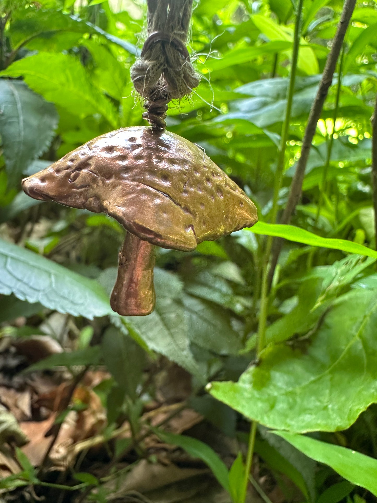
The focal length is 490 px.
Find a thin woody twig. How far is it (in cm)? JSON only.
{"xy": [63, 408], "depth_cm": 18.7}
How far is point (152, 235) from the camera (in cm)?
7.7
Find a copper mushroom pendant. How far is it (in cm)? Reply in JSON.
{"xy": [147, 201], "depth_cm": 7.9}
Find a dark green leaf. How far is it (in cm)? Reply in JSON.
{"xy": [69, 359], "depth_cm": 17.1}
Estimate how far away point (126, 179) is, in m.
0.082
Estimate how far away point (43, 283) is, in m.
0.131
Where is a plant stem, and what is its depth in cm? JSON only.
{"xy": [274, 214], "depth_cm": 13.9}
